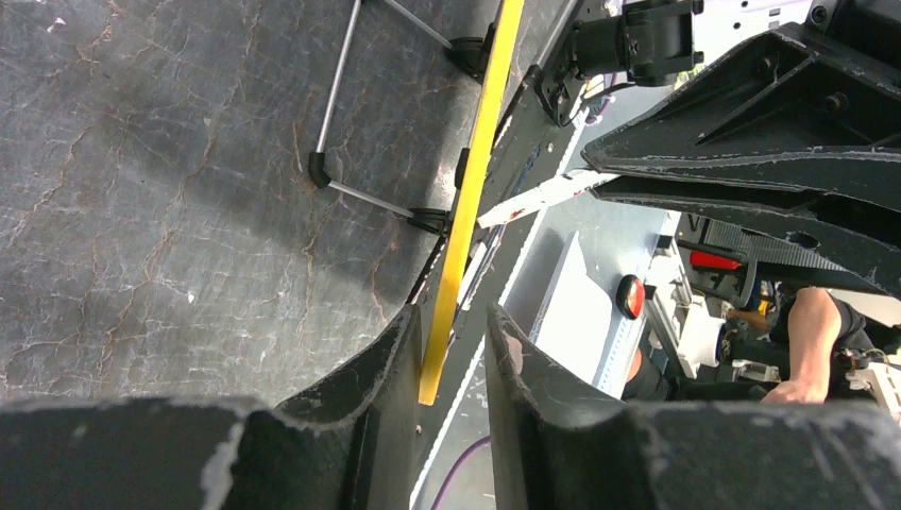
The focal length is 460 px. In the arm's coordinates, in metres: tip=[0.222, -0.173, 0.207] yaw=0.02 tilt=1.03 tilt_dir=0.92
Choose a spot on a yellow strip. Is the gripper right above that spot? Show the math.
Yellow strip: pixel (482, 154)
Where the gripper would land: (220, 255)
Error right in the picture: about 0.006 m
Error up in the picture: about 0.050 m
Picture right, in the arm's axes = (cos(yaw), sin(yaw)) = (cos(0.02), sin(0.02)) = (1.000, 0.020)
Picture up, in the arm's axes = (-sin(yaw), cos(yaw)) = (-0.020, 1.000)
Move = error right * picture right + error up * picture up = 0.006 * (1.000, 0.020) + 0.050 * (-0.020, 1.000) = (0.005, 0.050) m
New position = tip + move = (0.222, -0.173) + (0.005, 0.050) = (0.227, -0.123) m
Distance to move = sqrt(0.005^2 + 0.050^2) = 0.050 m
Lined up (within 0.02 m)? 0.050 >= 0.02, so no
